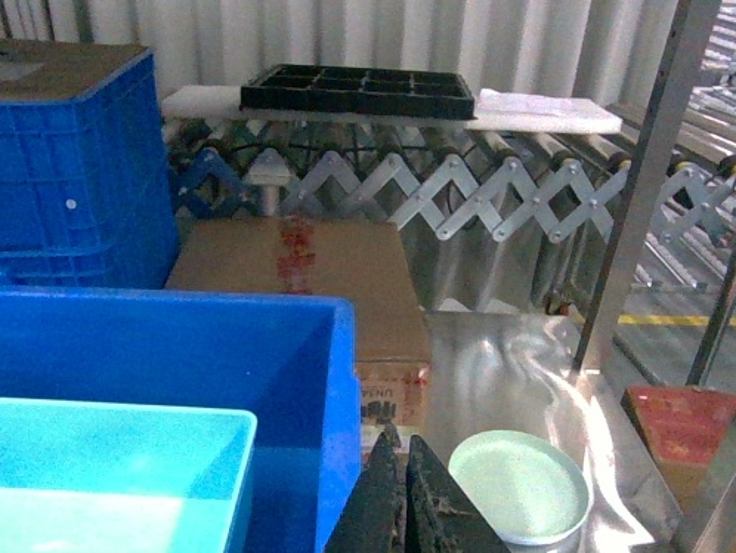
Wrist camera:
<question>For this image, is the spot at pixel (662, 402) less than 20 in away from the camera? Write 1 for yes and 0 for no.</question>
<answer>0</answer>
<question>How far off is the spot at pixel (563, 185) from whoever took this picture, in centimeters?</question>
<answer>112.4</answer>
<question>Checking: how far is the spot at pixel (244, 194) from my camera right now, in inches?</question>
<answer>43.0</answer>
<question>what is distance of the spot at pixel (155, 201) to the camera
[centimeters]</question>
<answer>85.8</answer>
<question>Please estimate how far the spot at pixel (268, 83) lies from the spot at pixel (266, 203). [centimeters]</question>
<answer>33.8</answer>
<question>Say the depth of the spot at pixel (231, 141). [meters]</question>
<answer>1.155</answer>
